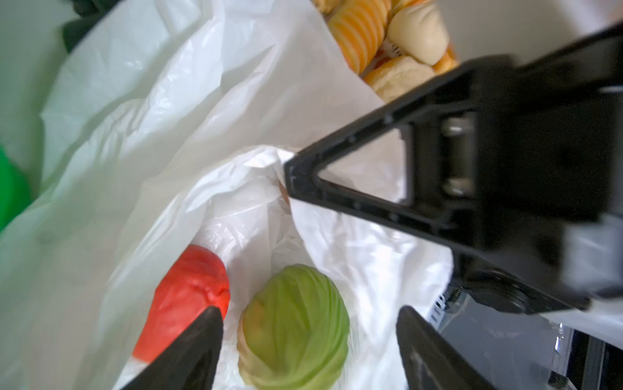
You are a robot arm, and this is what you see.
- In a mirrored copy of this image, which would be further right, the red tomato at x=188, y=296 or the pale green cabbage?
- The red tomato.
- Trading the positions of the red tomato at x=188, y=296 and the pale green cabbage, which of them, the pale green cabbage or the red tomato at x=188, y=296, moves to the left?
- The pale green cabbage.
